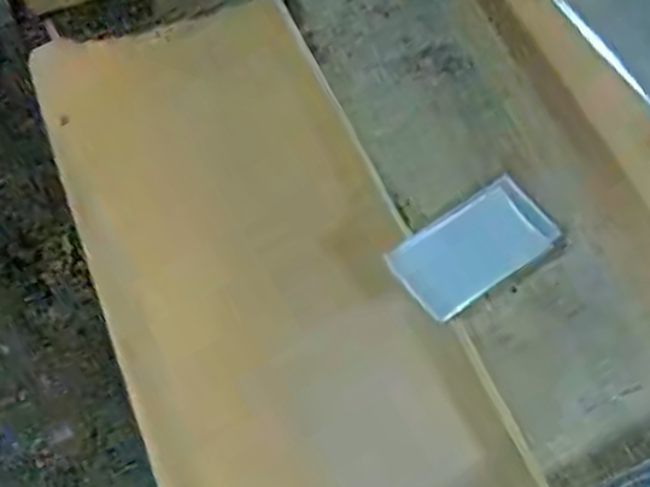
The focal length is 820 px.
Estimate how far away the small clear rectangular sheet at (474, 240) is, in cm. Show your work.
Edges: (408, 293), (540, 207)
Physical span ~ 12.1 cm
Span in the image = sqrt((540 - 408)**2 + (293 - 207)**2) = 158 px
Depth = focal length * physical span / span in the image = 820 * 12.1 / 158 = 62.8 cm
